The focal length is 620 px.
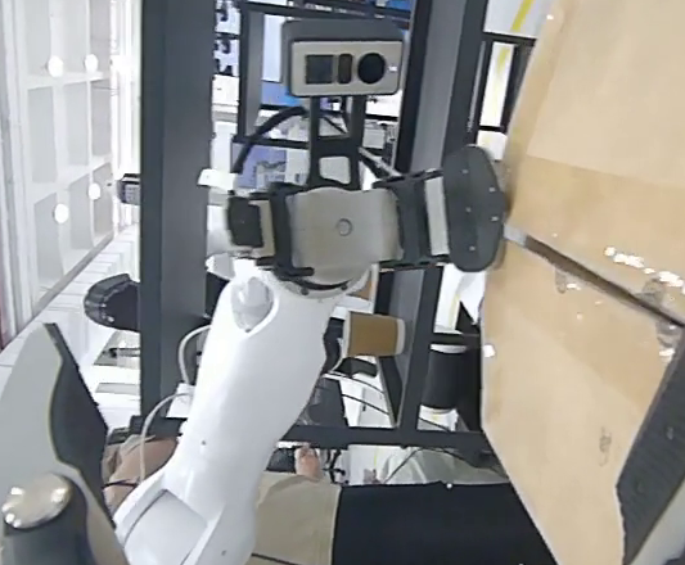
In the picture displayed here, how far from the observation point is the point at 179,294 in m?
0.848

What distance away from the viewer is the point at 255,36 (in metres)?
1.654

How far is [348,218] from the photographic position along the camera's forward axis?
12.53 inches

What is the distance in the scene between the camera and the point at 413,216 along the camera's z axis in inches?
12.49

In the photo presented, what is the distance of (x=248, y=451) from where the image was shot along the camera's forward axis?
481mm

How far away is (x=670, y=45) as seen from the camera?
17.5 centimetres

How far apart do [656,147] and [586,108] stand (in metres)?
0.055

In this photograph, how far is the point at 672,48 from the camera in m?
0.174

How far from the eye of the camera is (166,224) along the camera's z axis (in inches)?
28.96

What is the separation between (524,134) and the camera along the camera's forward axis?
0.288m

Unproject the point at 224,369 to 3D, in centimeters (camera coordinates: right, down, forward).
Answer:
(-8.7, 6.9, 46.1)

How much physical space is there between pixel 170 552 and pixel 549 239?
0.393 meters

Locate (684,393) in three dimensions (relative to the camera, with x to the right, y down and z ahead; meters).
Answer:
(0.048, 0.017, 0.084)

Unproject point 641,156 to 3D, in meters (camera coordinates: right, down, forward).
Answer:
(0.093, -0.037, 0.186)

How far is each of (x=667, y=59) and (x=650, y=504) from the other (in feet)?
0.490
